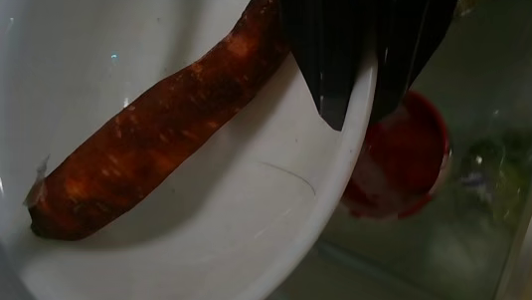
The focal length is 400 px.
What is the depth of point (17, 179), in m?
0.15
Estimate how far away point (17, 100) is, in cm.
15.5
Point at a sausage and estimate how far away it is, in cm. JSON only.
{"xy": [115, 168], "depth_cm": 12.5}
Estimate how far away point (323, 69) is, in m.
0.08
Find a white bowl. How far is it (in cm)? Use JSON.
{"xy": [111, 6], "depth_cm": 16.4}
